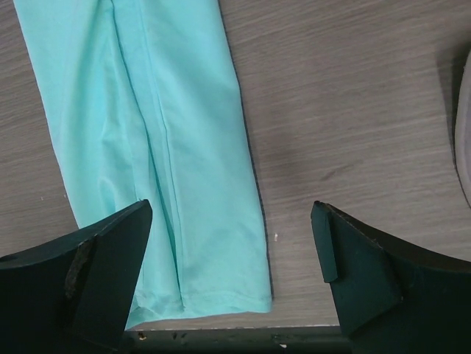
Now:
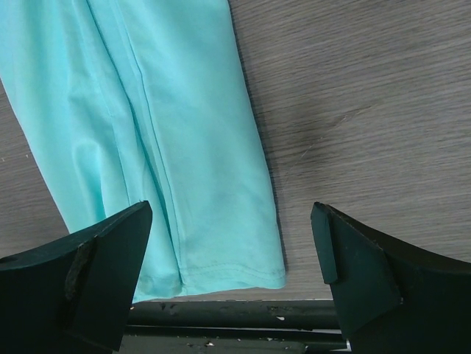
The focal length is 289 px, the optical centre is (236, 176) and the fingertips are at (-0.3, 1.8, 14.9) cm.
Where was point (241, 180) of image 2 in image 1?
[239, 219]
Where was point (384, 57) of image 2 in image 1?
[363, 129]
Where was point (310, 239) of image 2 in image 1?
[297, 272]
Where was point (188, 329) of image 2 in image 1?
out of view
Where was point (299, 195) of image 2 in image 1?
[287, 235]
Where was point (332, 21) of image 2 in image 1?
[324, 102]
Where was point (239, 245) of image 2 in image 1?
[234, 274]
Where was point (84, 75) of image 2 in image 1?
[116, 124]
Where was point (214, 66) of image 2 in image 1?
[225, 132]
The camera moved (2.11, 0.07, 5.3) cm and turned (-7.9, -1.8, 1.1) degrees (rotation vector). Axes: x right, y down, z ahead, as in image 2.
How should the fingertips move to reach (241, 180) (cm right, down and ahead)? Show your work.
Match in image 1: (239, 219)
Lens distortion: small
Corrected for the turn = (239, 219) rotated by (7.9, 1.8, -1.1) degrees = (248, 179)
Disparity in x = 248 − 241 = 7 px, too small to triangulate
Estimated depth ≈ 23.0 cm
Right of the camera = (x − centre x) × depth / focal length = (241 − 236) × 23.0 / 289 = 0.4 cm
Down from the camera = (y − centre y) × depth / focal length = (180 − 176) × 23.0 / 289 = 0.3 cm
From the fingertips = (right, down, depth) − fingertips = (0.4, 0.3, 23.0) − (-0.3, 1.8, 14.9) = (0.7, -1.5, 8.1) cm
Is that point where the fingertips would close? no
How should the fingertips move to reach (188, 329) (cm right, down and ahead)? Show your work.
Match in image 1: out of view, so can't triangulate
Estimated depth ≈ 30.6 cm
Right of the camera ≈ -5.2 cm
Down from the camera ≈ 16.3 cm
From the fingertips = (right, down, depth) − fingertips = (-5.2, 16.3, 30.6) − (-0.3, 1.8, 14.9) = (-4.9, 14.5, 15.7) cm
Is that point where the fingertips would close? no
